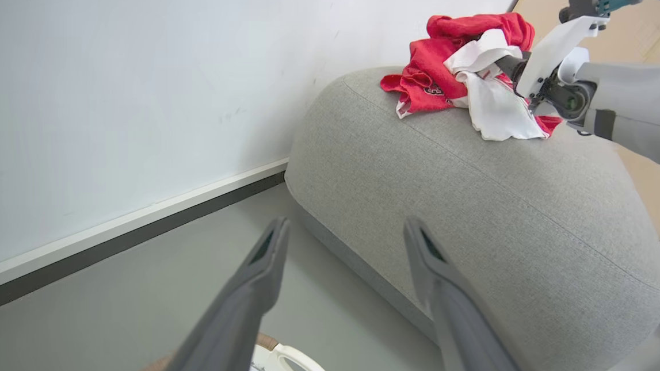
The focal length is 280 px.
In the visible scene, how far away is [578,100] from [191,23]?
472mm

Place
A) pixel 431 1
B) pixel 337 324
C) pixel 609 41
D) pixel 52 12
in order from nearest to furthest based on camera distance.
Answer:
pixel 52 12
pixel 337 324
pixel 431 1
pixel 609 41

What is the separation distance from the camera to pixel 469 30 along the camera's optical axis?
0.405 m

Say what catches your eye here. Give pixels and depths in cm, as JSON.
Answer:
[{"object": "white wall", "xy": [143, 88], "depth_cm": 35.5}, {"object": "seat", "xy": [477, 213], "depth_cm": 33.4}]

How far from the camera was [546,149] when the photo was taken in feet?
1.261

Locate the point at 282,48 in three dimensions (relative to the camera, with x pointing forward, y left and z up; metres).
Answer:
(0.487, 0.079, 0.230)

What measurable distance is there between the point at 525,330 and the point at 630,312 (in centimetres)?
11.1

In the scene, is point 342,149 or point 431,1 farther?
point 431,1

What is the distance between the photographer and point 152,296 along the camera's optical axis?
423mm

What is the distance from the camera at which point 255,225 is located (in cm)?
59.1

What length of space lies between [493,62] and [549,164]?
15.9 cm

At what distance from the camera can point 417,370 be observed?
17.98 inches

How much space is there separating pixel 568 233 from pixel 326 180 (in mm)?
325

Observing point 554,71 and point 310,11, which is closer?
point 554,71

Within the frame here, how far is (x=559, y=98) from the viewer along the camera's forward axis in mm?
331

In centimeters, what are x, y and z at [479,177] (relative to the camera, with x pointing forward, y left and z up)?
(34.1, -18.5, 1.0)

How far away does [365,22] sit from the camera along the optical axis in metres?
0.610

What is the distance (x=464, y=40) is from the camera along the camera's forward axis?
0.419 meters
